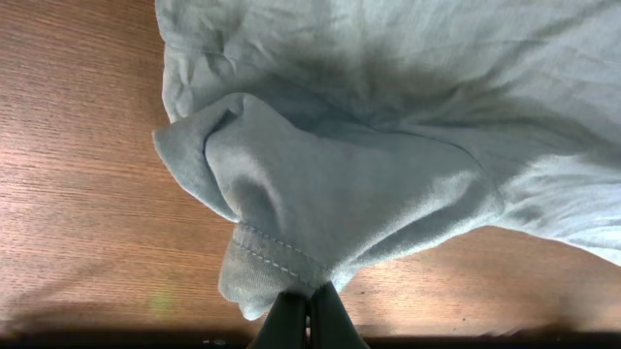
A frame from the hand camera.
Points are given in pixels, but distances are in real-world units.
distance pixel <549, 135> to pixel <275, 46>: 21.1 centimetres
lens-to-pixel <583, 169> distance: 24.7 centimetres
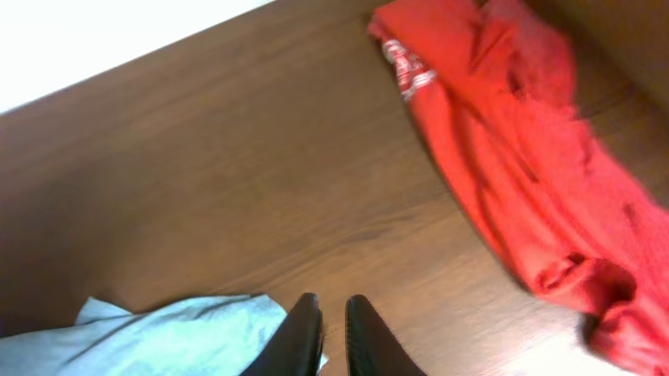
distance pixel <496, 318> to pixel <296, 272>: 22.7 centimetres
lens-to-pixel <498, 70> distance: 43.3 centimetres
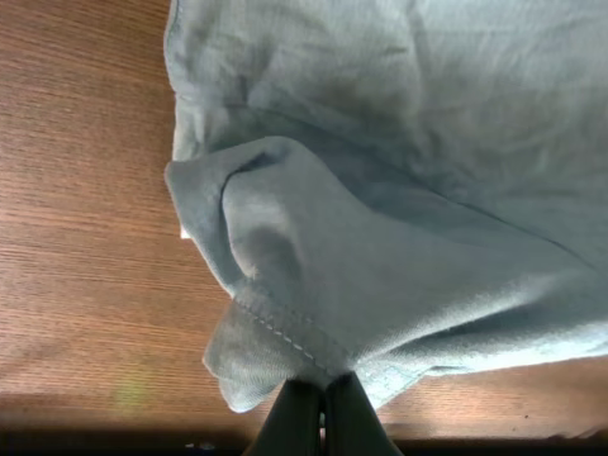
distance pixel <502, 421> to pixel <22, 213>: 34.4 centimetres
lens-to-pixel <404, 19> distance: 17.4 centimetres
